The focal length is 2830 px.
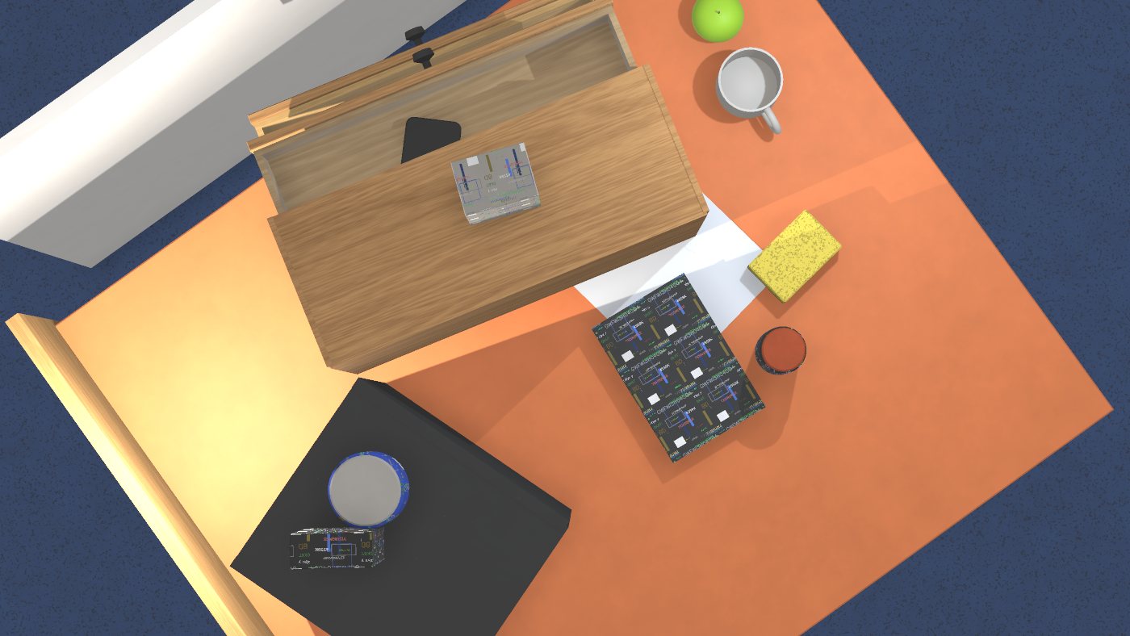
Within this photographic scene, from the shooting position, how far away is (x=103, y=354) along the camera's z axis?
382.6 cm

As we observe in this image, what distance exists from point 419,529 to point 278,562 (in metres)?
0.172

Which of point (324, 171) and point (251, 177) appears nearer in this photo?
point (324, 171)

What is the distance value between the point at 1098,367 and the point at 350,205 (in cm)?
177.5

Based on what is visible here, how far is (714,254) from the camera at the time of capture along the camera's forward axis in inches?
150.54

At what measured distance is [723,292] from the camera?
3.822 metres

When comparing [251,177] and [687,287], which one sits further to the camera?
[251,177]

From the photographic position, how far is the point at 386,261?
11.258 ft

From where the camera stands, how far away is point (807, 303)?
3.821 metres

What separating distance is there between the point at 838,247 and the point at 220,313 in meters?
0.838

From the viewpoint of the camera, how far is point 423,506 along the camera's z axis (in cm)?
336.8

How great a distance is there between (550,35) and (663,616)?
0.837m

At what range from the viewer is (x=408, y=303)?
3429 millimetres

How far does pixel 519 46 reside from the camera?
3.465m

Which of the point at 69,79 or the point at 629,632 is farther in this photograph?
the point at 69,79

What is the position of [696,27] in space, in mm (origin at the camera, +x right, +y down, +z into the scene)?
(177, -390, 3793)

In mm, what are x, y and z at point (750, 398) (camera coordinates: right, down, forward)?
(248, 108, 3786)
